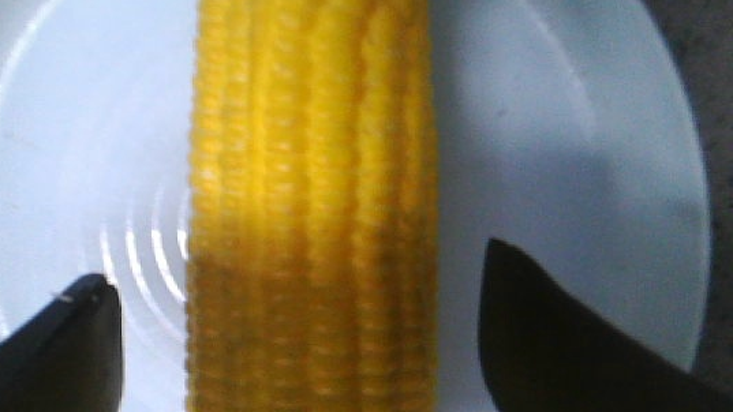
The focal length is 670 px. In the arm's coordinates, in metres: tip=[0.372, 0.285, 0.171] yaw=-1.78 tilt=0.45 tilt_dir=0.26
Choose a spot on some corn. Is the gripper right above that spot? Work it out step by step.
Corn: pixel (313, 265)
Spot straight below the gripper: (309, 318)
Error right in the image ≈ 0.002 m
Error up in the image ≈ 0.011 m
Image right, in the arm's axes = (cos(yaw), sin(yaw)) = (cos(-1.78), sin(-1.78)) = (-0.208, -0.978)
Image up, in the arm's axes = (-sin(yaw), cos(yaw)) = (0.978, -0.208)
Move = error right × image right + error up × image up = 0.002 × (-0.208, -0.978) + 0.011 × (0.978, -0.208) = (0.010, -0.004) m
Target = tip + move = (0.372, 0.285) + (0.010, -0.004) = (0.382, 0.281) m
Length of the move = √(0.010² + (-0.004)²) = 0.011 m
Lined up (within 0.02 m)? 0.011 < 0.02, so yes
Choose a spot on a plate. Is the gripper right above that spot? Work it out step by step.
Plate: pixel (33, 156)
Spot straight below the gripper: (309, 318)
Error right in the image ≈ -0.079 m
Error up in the image ≈ 0.030 m
Image right, in the arm's axes = (cos(yaw), sin(yaw)) = (cos(-1.78), sin(-1.78)) = (-0.208, -0.978)
Image up, in the arm's axes = (-sin(yaw), cos(yaw)) = (0.978, -0.208)
Move = error right × image right + error up × image up = -0.079 × (-0.208, -0.978) + 0.030 × (0.978, -0.208) = (0.046, 0.071) m
Target = tip + move = (0.372, 0.285) + (0.046, 0.071) = (0.418, 0.356) m
Length of the move = √(0.046² + 0.071²) = 0.085 m
Lined up (within 0.02 m)? 0.085 ≥ 0.02, so no
